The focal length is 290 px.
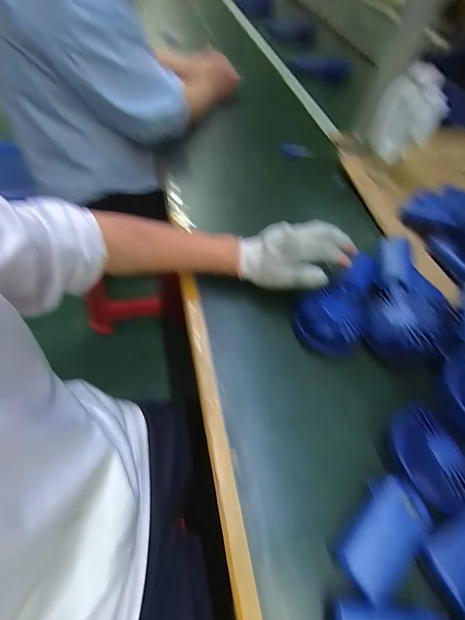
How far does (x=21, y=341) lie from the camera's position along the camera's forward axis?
269mm

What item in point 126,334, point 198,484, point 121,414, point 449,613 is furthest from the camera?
point 126,334

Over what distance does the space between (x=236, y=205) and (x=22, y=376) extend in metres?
0.786

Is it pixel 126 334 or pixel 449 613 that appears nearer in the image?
pixel 449 613

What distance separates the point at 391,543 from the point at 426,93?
0.577 metres

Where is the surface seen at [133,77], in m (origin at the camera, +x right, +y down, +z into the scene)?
(-0.182, -0.426, 0.533)

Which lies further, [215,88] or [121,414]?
[215,88]

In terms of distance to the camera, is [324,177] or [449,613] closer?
[449,613]

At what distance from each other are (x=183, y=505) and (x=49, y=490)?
0.925ft

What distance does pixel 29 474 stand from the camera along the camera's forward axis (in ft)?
0.783

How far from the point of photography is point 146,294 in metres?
1.066

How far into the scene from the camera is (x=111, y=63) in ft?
1.663

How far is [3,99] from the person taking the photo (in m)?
0.615

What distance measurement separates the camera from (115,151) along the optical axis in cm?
66.4

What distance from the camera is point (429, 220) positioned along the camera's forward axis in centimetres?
46.8

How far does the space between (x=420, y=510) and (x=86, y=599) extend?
0.342m

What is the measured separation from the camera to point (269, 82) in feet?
2.506

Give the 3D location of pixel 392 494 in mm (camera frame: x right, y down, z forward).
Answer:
(153, 176, 278)

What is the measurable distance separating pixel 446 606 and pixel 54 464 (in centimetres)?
35.4

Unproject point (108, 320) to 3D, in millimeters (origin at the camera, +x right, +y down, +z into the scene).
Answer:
(-458, 38, 1077)

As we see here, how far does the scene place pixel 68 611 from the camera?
0.927ft

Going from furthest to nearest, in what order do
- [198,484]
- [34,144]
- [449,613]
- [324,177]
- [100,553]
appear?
1. [324,177]
2. [34,144]
3. [198,484]
4. [100,553]
5. [449,613]

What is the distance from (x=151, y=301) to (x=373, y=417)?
0.890 meters
